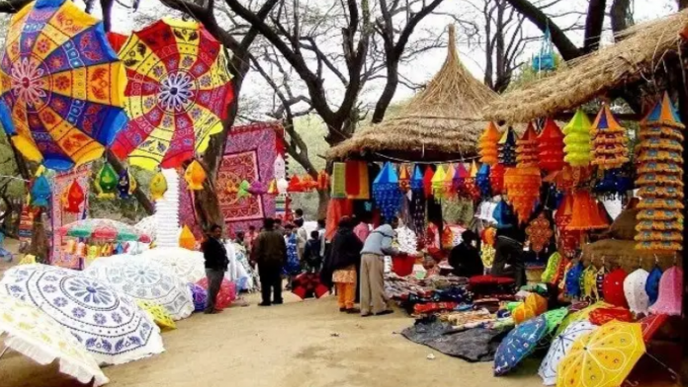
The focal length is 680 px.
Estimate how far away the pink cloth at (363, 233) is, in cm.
1128.1
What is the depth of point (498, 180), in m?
8.016
